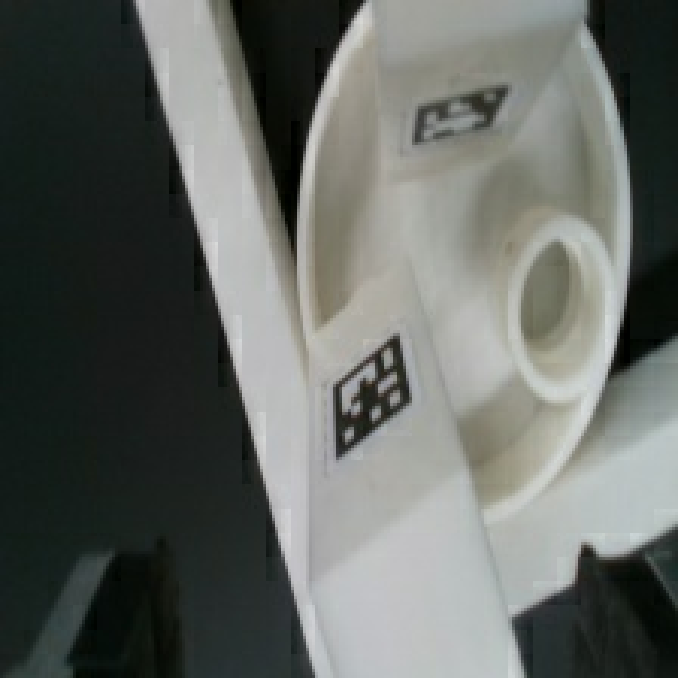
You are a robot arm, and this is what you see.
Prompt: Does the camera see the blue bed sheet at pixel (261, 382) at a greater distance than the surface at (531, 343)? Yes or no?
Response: The camera can't see the blue bed sheet from here.

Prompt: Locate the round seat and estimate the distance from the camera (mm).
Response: (455, 228), 169 millimetres

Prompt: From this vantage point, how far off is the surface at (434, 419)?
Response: Its depth is about 105 millimetres.

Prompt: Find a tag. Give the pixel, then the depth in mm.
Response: (455, 122), 116 millimetres

